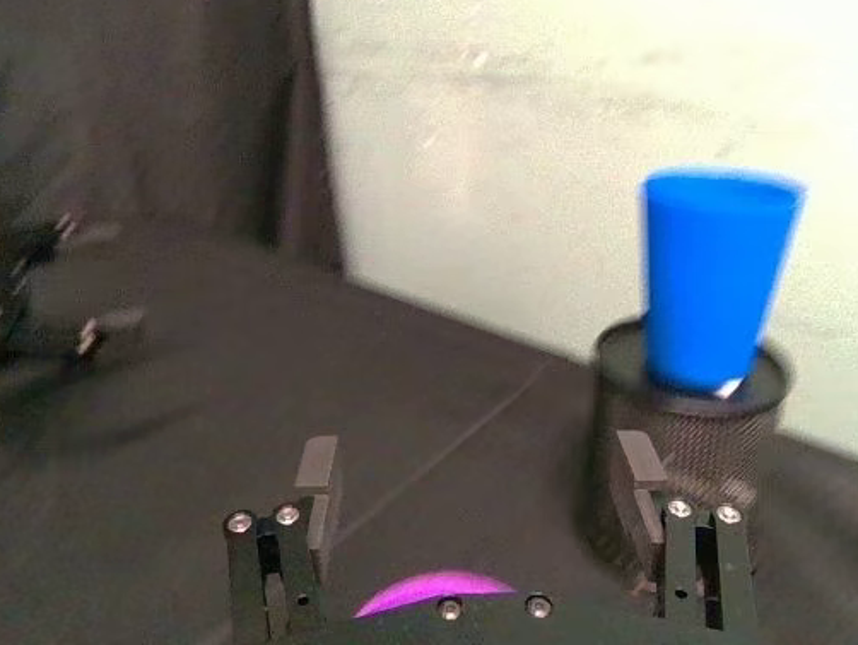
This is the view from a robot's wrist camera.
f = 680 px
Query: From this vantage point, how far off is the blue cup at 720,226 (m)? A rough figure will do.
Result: around 0.25 metres
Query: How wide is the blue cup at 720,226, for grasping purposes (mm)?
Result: around 47 millimetres
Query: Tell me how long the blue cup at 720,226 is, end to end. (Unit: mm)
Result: around 98 millimetres
